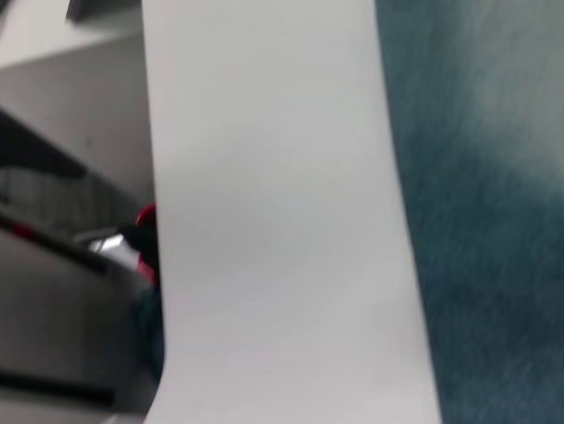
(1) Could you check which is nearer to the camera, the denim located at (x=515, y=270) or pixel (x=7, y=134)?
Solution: The denim located at (x=515, y=270)
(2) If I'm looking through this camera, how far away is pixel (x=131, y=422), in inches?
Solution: 27.6 in
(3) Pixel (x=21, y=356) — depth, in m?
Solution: 0.565 m
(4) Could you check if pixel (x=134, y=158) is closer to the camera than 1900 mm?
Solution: Yes
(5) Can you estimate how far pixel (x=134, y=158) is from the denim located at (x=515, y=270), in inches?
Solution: 28.3 in
